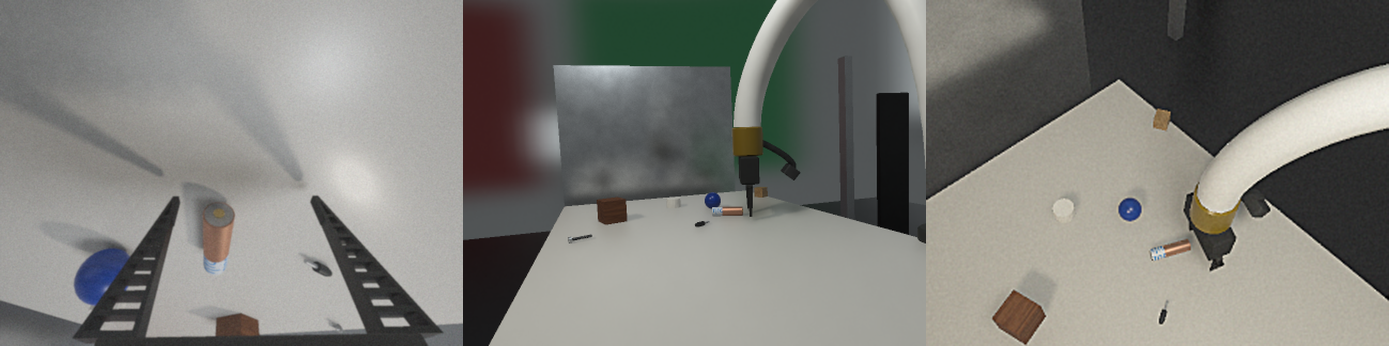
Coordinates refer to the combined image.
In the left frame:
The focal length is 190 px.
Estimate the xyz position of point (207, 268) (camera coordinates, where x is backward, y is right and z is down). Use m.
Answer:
(-0.155, -0.020, 0.078)

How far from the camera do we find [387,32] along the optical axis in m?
0.069

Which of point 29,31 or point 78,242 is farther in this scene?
point 78,242

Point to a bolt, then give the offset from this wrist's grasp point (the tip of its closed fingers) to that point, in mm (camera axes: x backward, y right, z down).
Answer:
(336, 327), offset (-209, 171, 248)

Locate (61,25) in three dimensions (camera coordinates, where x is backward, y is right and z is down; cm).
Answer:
(-6.9, -6.2, -5.4)

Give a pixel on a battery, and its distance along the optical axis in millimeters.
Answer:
(217, 236), 121 millimeters

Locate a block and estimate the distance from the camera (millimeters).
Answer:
(236, 325), 293 millimeters

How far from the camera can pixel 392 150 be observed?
101 millimetres

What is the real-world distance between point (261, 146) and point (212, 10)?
0.196ft

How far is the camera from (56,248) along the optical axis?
178mm

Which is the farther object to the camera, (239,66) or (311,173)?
(311,173)

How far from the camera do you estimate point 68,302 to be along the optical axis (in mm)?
282

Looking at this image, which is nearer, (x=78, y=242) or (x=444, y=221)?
(x=444, y=221)

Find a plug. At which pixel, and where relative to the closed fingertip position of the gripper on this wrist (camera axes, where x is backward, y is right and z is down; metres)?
(319,268), offset (-0.065, 0.074, 0.075)

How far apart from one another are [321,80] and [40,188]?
0.581 feet

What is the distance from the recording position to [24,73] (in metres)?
0.080

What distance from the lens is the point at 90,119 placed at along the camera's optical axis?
0.093 m

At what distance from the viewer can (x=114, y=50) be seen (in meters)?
0.074

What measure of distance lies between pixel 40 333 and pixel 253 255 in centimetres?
55.6

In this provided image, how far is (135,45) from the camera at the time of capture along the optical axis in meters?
0.073

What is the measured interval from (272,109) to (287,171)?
3.9 centimetres

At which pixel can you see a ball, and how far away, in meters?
(99, 274), 0.144 meters
